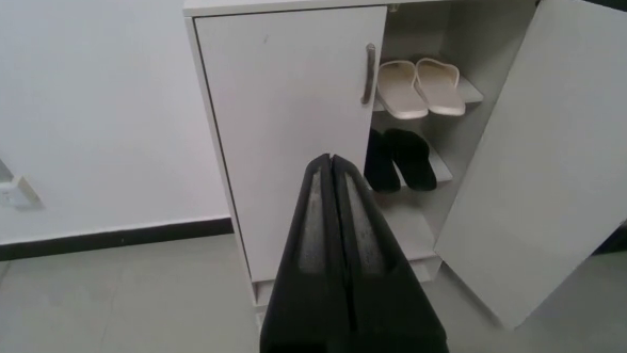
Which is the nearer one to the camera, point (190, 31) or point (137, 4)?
point (190, 31)

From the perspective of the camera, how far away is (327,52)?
45.2 centimetres

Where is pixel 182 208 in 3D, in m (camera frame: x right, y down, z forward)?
(-0.364, 0.089, 0.958)

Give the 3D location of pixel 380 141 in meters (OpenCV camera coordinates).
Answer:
(0.154, -0.082, 0.821)

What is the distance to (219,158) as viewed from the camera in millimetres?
525

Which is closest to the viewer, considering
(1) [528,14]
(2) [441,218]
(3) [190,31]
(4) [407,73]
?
(3) [190,31]

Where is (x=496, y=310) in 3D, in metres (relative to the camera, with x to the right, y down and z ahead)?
(0.424, 0.313, 0.815)

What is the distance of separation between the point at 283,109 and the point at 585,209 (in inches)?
20.29

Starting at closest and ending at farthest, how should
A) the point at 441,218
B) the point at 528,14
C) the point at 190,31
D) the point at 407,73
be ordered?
the point at 190,31
the point at 528,14
the point at 407,73
the point at 441,218

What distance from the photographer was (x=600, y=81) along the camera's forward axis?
1.586ft

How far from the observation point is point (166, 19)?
24.86 inches

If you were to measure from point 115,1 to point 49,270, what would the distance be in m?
0.774

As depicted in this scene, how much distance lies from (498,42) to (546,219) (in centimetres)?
32.0

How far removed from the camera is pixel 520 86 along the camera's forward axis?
0.546m

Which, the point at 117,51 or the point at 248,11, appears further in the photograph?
the point at 117,51

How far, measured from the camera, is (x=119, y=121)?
748 millimetres

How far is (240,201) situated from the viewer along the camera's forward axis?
603 millimetres

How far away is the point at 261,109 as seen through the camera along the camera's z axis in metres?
0.487

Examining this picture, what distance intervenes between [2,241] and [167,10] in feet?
2.678

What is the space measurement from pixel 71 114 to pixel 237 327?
2.021 ft

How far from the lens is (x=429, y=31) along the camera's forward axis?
2.419ft

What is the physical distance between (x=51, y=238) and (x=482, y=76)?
113.3 cm

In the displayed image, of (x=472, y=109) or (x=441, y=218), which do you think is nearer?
(x=472, y=109)
